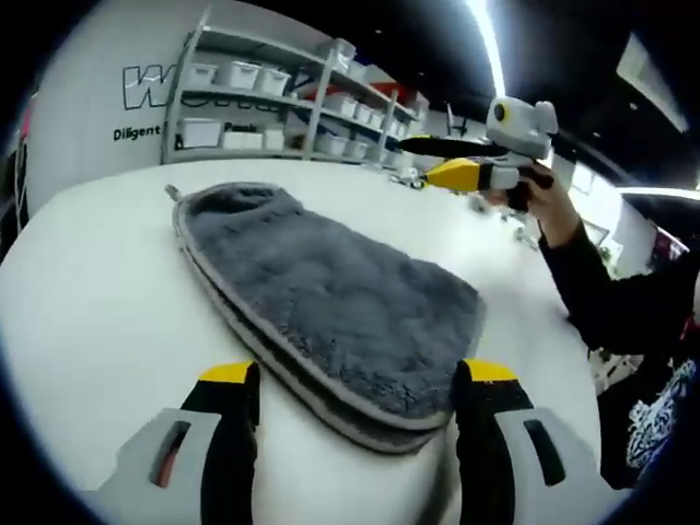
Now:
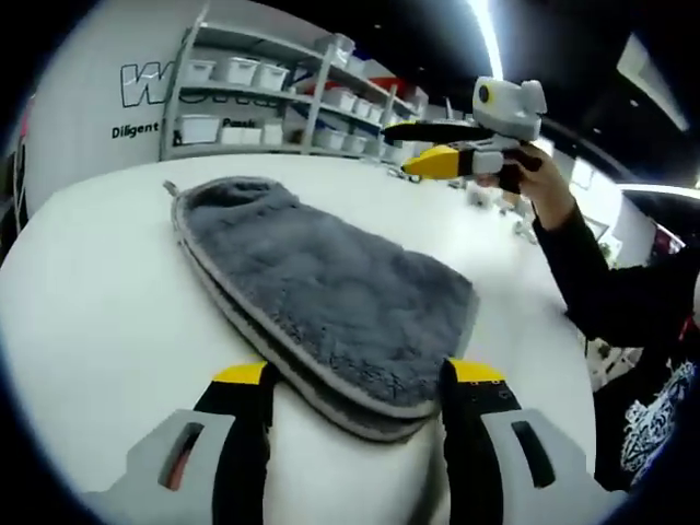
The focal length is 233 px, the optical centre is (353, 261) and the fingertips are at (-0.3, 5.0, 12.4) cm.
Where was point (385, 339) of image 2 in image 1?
[395, 349]
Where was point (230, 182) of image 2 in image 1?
[234, 187]
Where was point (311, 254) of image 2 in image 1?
[317, 262]
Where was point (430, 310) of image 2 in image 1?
[439, 318]
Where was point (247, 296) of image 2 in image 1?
[253, 307]
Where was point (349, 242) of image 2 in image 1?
[355, 249]
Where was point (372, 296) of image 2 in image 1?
[381, 306]
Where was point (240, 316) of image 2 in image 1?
[244, 327]
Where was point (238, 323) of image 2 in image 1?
[243, 333]
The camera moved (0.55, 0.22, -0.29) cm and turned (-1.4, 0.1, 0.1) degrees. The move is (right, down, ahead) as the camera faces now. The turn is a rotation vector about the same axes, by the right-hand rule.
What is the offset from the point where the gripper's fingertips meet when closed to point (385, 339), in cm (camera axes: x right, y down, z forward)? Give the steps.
In image 1: (395, 349)
Lens distortion: small
Without the rotation = (395, 349) rotated by (1.4, -0.1, -0.1) degrees = (394, 342)
Parallax in x = 394 - 385 = 9 px, too small to triangulate
Depth: about 13.1 cm
Right of the camera: about 1.9 cm
Down from the camera: about 4.6 cm
Offset = (right, down, depth) - fingertips = (1.9, 4.6, 13.1) - (-0.3, 5.0, 12.4) = (2.2, -0.4, 0.7) cm
Between the fingers? maybe
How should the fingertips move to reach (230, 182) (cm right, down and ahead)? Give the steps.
In image 1: (234, 187)
Lens distortion: too large to triangulate
Depth: about 25.0 cm
Right of the camera: about -15.5 cm
Down from the camera: about -10.0 cm
Offset = (right, down, depth) - fingertips = (-15.5, -10.0, 25.0) - (-0.3, 5.0, 12.4) = (-15.2, -15.0, 12.6) cm
Between the fingers? no
